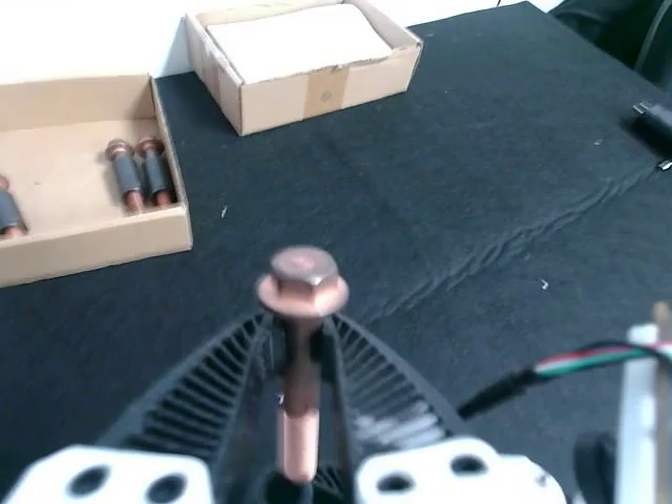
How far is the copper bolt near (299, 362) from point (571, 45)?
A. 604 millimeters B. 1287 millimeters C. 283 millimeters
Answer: A
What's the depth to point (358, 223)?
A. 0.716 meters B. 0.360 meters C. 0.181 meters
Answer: B
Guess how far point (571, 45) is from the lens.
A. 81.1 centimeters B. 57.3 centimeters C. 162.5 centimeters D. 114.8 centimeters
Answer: B
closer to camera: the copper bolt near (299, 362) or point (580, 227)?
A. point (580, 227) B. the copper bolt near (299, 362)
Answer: B
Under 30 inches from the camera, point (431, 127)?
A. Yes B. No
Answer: A
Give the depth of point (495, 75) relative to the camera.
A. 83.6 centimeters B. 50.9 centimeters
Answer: B
